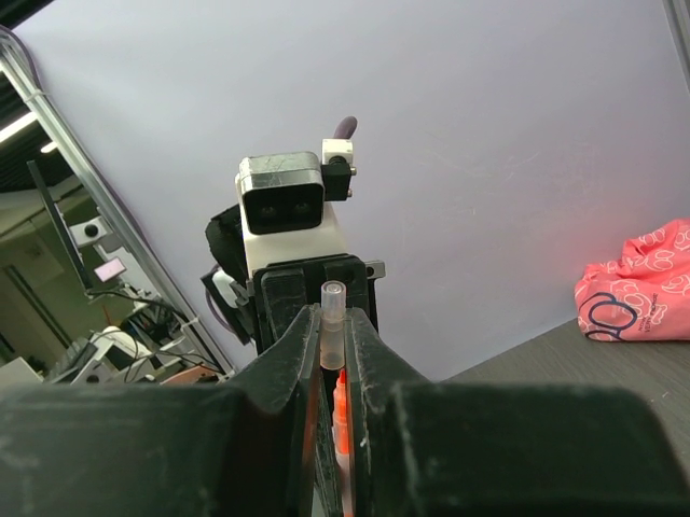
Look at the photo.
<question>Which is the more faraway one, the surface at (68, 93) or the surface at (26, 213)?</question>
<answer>surface at (26, 213)</answer>
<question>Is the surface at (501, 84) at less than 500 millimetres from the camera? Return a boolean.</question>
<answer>False</answer>
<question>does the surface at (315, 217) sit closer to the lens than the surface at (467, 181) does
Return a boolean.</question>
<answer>True</answer>
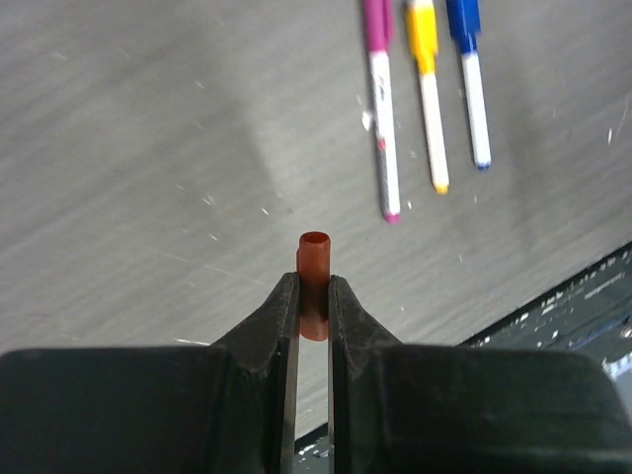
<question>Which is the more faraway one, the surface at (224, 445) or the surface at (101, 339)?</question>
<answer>surface at (101, 339)</answer>
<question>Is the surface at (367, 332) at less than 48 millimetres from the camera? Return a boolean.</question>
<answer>False</answer>
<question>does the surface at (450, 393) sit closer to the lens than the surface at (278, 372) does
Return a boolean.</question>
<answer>True</answer>
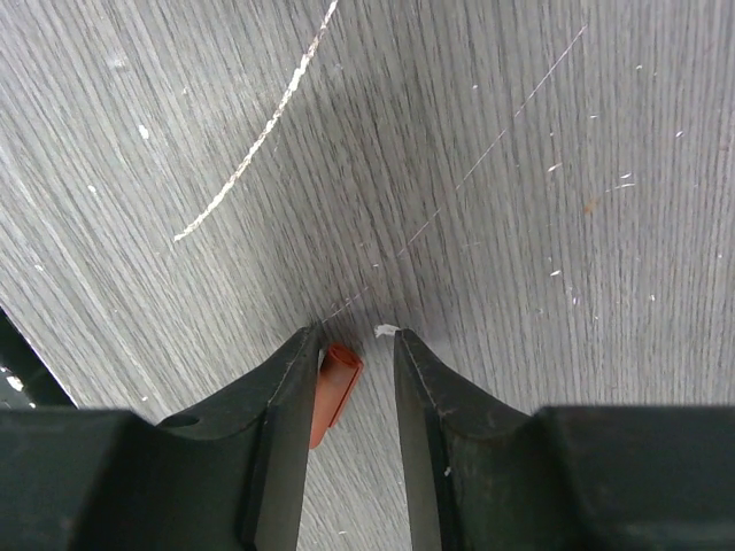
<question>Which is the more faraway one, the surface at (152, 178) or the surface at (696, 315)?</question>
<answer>surface at (696, 315)</answer>
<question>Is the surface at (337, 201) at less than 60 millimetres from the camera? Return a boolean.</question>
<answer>False</answer>
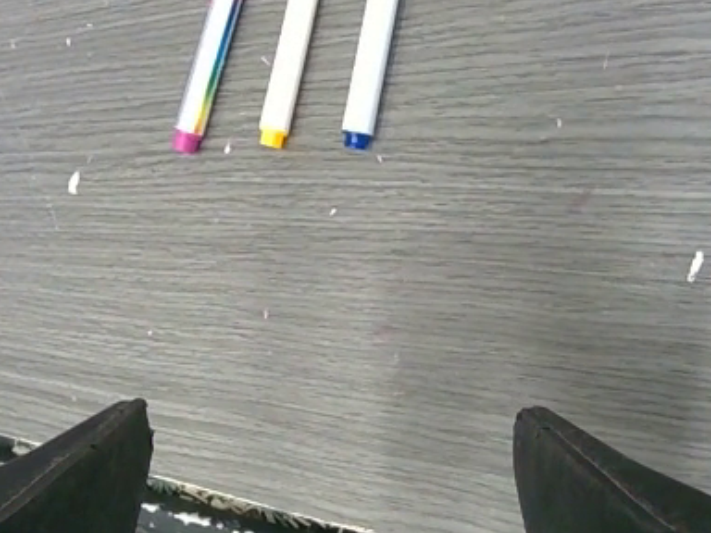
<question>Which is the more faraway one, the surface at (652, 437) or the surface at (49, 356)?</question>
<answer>surface at (49, 356)</answer>
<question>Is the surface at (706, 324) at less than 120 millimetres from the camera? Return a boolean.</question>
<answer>False</answer>
